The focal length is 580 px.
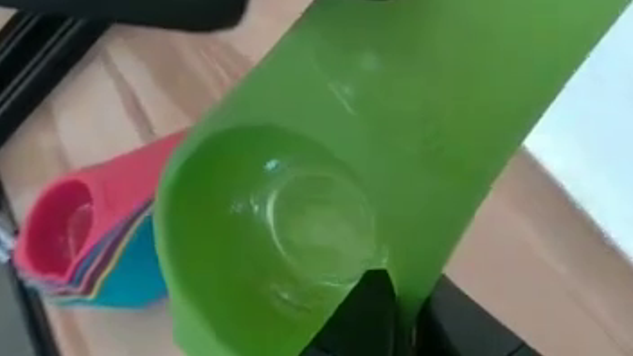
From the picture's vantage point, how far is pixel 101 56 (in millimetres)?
493

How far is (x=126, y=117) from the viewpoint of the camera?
450mm

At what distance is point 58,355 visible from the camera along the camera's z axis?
0.398m

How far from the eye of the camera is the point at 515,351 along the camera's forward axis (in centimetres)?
7.1

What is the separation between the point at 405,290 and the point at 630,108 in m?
0.211

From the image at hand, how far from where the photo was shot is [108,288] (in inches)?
13.20

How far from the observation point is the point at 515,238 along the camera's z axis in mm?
273

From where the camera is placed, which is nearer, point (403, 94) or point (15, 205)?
point (403, 94)

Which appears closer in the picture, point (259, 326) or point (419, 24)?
point (419, 24)

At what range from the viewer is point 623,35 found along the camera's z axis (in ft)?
0.909

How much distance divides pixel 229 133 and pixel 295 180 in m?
0.016

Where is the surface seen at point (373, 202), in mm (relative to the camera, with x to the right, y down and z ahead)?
(10, 4, 103)

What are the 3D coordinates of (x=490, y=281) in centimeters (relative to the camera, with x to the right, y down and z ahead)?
(8.3, 4.9, 27.2)

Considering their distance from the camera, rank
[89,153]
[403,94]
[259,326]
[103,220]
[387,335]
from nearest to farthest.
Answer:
1. [387,335]
2. [403,94]
3. [259,326]
4. [103,220]
5. [89,153]

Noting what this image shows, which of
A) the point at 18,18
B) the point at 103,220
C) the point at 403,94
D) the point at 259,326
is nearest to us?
the point at 403,94

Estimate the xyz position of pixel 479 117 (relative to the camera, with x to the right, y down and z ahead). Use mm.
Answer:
(27, -10, 95)

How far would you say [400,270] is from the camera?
0.337ft

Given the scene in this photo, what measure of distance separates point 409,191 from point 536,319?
0.610 ft

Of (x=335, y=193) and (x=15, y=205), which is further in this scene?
(x=15, y=205)

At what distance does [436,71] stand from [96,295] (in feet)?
0.961

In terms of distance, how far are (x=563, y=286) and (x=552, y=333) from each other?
0.070 ft

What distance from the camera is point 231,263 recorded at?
11.8 cm
